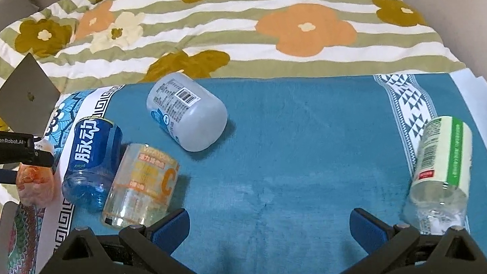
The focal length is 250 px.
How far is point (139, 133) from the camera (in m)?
0.278
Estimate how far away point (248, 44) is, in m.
0.632
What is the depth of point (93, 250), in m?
0.064
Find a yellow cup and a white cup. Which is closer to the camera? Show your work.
Yellow cup: at (142, 183), depth ≈ 18.8 cm
White cup: at (186, 112), depth ≈ 21.8 cm
Compare the depths: 18.8 < 21.8
Answer: yellow cup
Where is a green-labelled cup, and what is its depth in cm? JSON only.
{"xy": [440, 170], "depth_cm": 17.9}
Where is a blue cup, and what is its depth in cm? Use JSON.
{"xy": [92, 160], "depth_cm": 19.9}
